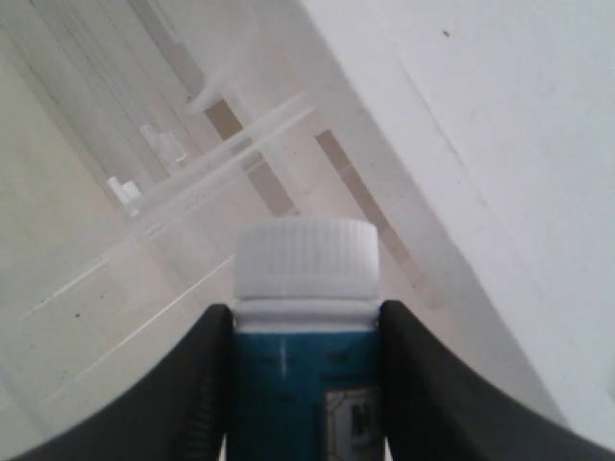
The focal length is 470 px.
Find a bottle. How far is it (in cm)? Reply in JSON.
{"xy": [306, 391], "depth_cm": 9.4}
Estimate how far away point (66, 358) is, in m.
0.282
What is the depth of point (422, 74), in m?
0.135
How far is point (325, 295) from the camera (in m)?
0.101
